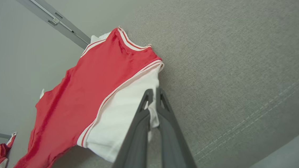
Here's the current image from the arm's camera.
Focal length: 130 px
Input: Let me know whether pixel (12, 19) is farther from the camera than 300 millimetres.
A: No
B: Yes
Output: B
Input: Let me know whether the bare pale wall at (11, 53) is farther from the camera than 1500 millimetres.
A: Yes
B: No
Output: B
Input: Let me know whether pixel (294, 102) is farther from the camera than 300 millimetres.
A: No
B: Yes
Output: A
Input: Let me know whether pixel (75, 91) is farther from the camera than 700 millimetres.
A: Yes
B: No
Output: B
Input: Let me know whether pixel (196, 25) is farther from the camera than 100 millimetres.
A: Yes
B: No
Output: A
